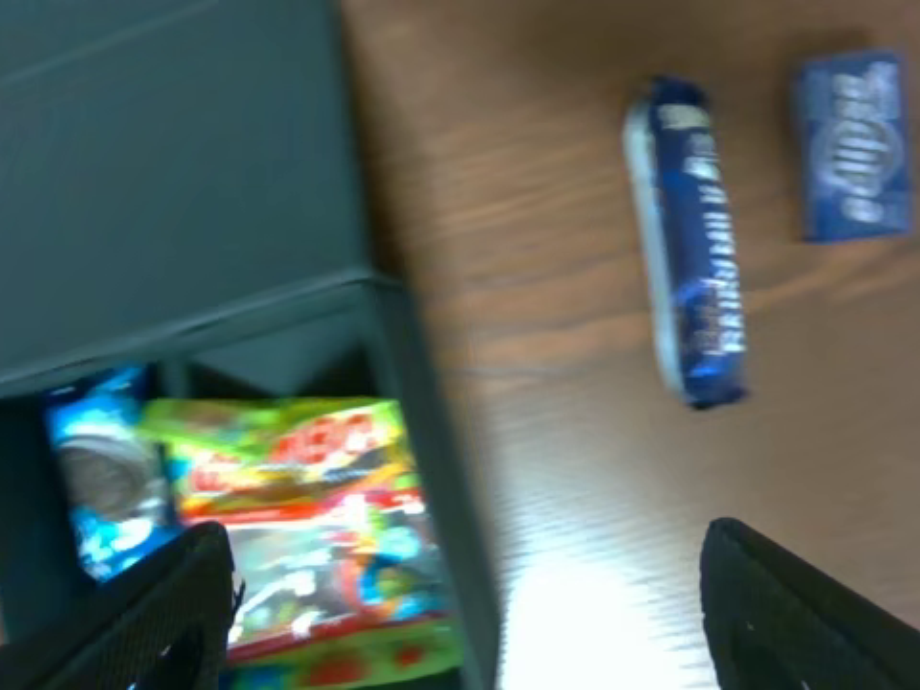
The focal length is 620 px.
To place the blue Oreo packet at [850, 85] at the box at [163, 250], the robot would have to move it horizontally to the left in the image.
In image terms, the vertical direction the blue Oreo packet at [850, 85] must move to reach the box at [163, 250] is down.
